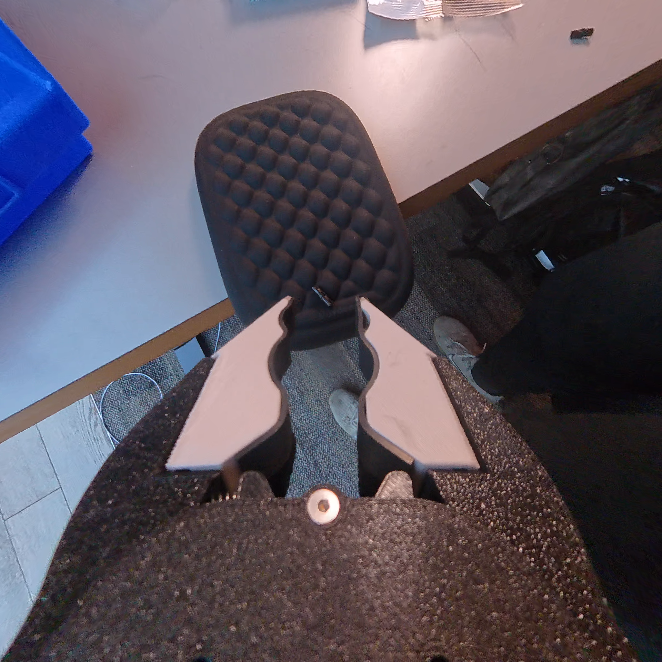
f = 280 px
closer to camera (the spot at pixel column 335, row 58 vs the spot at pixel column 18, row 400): the spot at pixel column 18, row 400
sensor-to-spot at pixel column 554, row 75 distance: 22.3 centimetres
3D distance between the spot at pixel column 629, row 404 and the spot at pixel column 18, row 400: 47.0 centimetres
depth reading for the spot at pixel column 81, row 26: 23.4 centimetres
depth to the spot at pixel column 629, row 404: 24.7 centimetres
